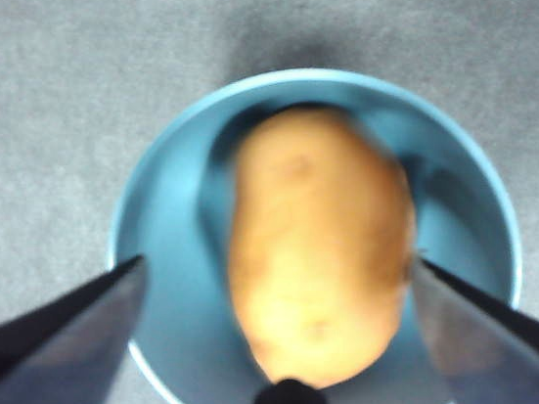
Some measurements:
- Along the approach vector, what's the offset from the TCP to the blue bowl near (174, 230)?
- 2.6 centimeters.
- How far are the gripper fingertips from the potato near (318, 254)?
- 1.6 centimeters.
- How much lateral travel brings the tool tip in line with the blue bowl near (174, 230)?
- Left by 3.9 centimeters.
